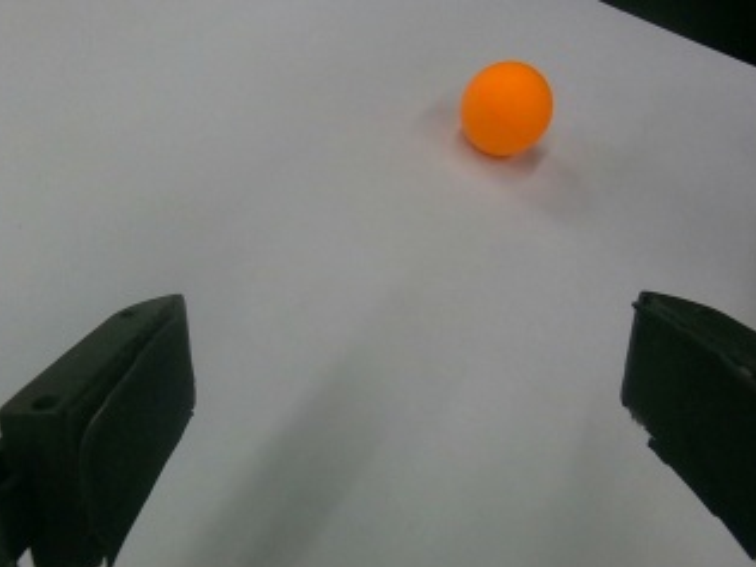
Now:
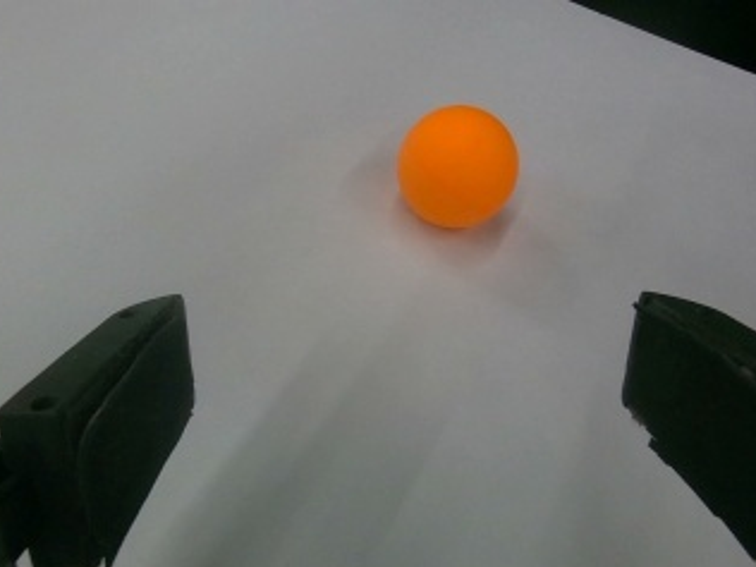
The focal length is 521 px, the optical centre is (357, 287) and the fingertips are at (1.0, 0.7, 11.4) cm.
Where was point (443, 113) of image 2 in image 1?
[499, 66]
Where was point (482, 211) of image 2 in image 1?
[524, 141]
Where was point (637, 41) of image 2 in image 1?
[652, 34]
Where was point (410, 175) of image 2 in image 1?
[470, 113]
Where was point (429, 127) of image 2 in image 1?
[488, 76]
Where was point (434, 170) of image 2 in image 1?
[490, 108]
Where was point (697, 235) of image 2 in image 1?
[689, 178]
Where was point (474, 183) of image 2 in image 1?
[520, 118]
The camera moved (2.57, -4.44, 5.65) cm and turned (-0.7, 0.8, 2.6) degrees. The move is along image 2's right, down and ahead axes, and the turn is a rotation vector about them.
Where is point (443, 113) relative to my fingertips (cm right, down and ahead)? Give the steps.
Match in image 1: (499, 66)
Lens distortion: small
Corrected for the turn = (499, 66) rotated by (0.7, -0.8, -2.6) degrees = (482, 53)
Disparity in y = 53 - 113 = -60 px
Pixels from centre = 53 - 287 = -234 px
Depth = (focal length × move down - pixels from centre × move ahead) / disparity = (521 × (-4.44) - (-234) × 5.65) / (-60) = (-2313.24 - (-1322.1)) / (-60) = -991.14 / (-60) = 16.5 cm
Right of the camera = (x - centre x) × depth / focal length = (443 - 357) × 16.5 / 521 = 2.7 cm
Down from the camera = (y - centre y) × depth / focal length = (113 - 287) × 16.5 / 521 = -5.5 cm
Offset = (right, down, depth) - fingertips = (2.7, -5.5, 16.5) - (1.0, 0.7, 11.4) = (1.7, -6.2, 5.1) cm
If I closed now, would that point be between the fingertips? no
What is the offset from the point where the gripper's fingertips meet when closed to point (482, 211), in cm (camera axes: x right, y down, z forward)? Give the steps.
Match in image 1: (524, 141)
Lens distortion: small
Corrected for the turn = (524, 141) rotated by (0.7, -0.8, -2.6) degrees = (510, 127)
Disparity in y = 127 - 211 = -84 px
Pixels from centre = 127 - 287 = -160 px
Depth = (focal length × move down - pixels from centre × move ahead) / disparity = (521 × (-4.44) - (-160) × 5.65) / (-84) = (-2313.24 - (-904)) / (-84) = -1409.24 / (-84) = 16.8 cm
Right of the camera = (x - centre x) × depth / focal length = (482 - 357) × 16.8 / 521 = 4.0 cm
Down from the camera = (y - centre y) × depth / focal length = (211 - 287) × 16.8 / 521 = -2.5 cm
Offset = (right, down, depth) - fingertips = (4.0, -2.5, 16.8) - (1.0, 0.7, 11.4) = (3.0, -3.2, 5.4) cm
If I closed now, would that point be between the fingertips? no
